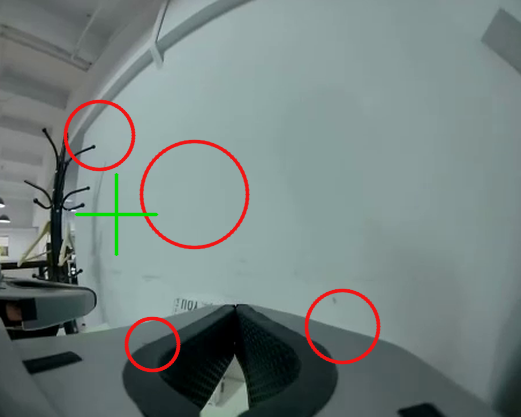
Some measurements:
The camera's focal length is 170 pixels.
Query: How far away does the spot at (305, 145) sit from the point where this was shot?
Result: 38.9 cm
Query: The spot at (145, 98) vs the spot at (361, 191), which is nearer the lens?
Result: the spot at (361, 191)
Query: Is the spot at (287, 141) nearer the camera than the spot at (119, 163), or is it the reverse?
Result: the spot at (287, 141)
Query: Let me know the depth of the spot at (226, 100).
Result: 47.6 cm
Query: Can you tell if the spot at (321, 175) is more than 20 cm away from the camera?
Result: yes
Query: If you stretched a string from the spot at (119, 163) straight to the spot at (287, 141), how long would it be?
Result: 76.9 cm
